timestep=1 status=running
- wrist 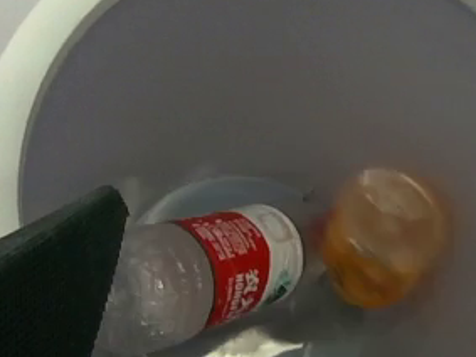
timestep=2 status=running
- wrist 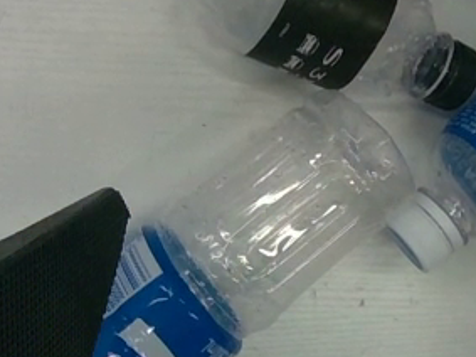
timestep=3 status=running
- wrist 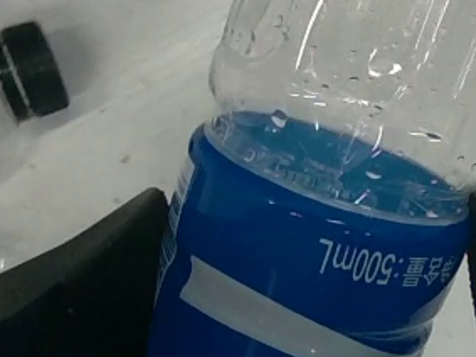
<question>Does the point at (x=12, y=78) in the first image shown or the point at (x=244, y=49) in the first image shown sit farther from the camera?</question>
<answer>The point at (x=244, y=49) in the first image shown.</answer>
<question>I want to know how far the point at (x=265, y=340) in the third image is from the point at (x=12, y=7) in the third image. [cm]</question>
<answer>About 18 centimeters.</answer>
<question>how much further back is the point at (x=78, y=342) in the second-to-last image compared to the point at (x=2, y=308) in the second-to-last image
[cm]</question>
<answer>About 3 centimeters.</answer>
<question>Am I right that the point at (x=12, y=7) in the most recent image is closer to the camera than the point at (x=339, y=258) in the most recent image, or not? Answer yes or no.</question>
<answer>No.</answer>
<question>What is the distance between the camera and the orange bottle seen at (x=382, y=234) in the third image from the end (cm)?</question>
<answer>About 38 centimeters.</answer>
